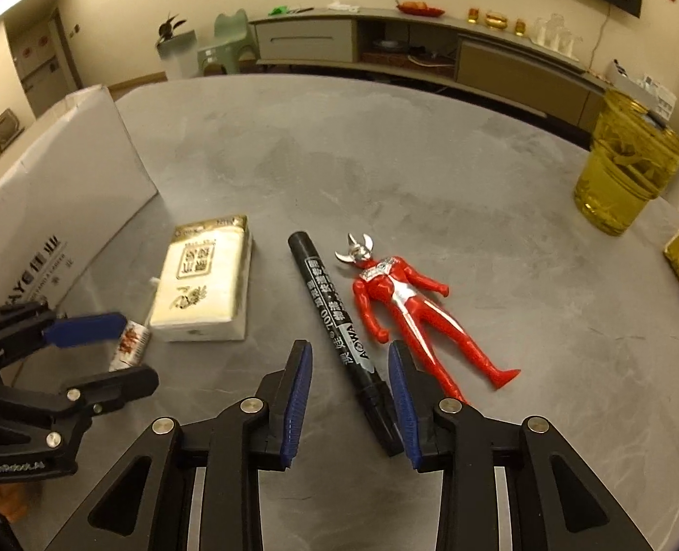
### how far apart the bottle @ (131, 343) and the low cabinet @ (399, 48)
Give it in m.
1.557

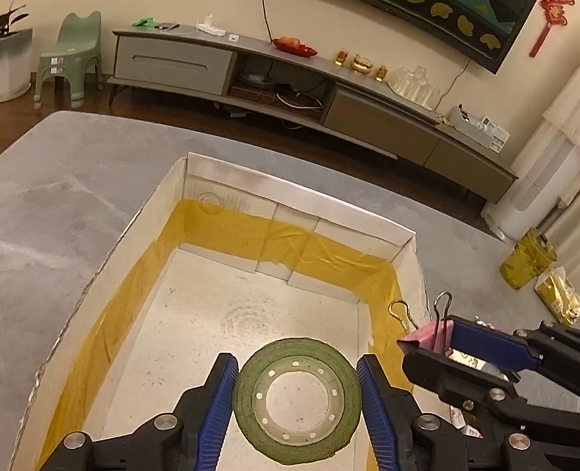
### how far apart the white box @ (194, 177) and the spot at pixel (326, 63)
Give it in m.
1.495

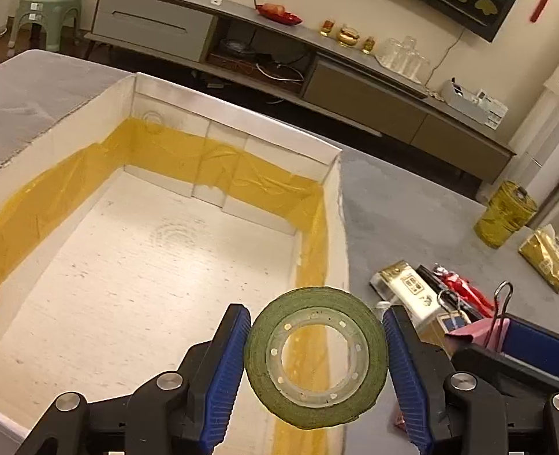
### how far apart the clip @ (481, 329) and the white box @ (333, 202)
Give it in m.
0.173

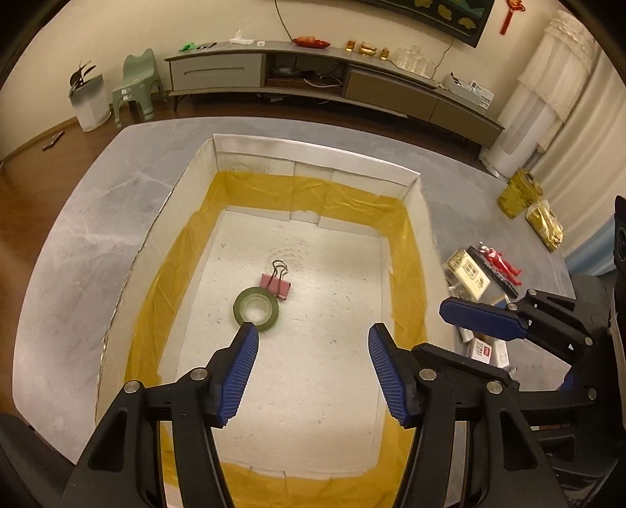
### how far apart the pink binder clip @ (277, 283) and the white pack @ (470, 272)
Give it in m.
0.267

